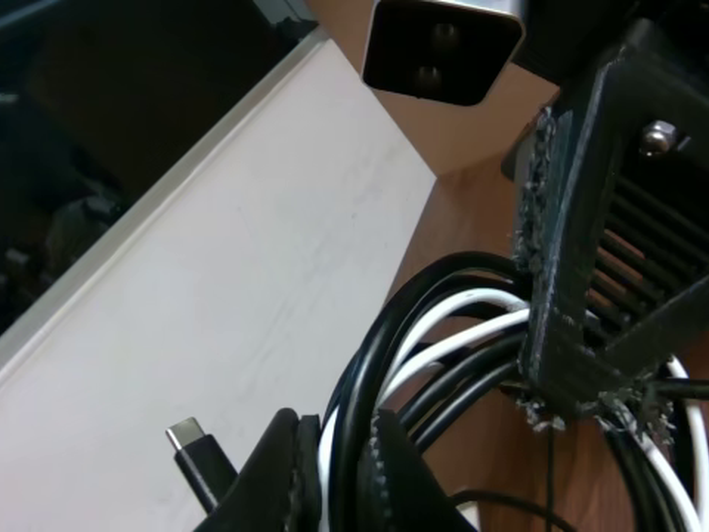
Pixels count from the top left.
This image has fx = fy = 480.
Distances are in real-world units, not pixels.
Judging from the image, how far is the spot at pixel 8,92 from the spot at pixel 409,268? 25.1 in
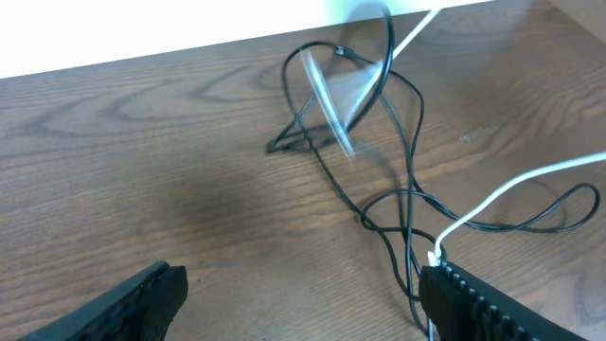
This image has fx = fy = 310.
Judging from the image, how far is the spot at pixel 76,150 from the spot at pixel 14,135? 2.9 in
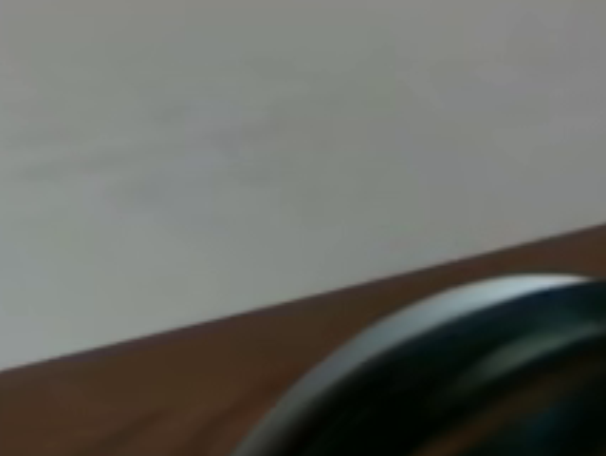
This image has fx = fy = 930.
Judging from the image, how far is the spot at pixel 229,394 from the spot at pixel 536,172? 10.8 in
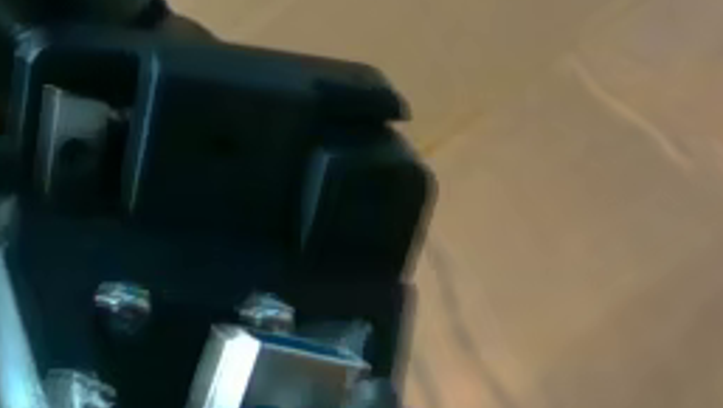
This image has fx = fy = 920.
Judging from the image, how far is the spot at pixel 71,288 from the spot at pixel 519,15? 32.9 in
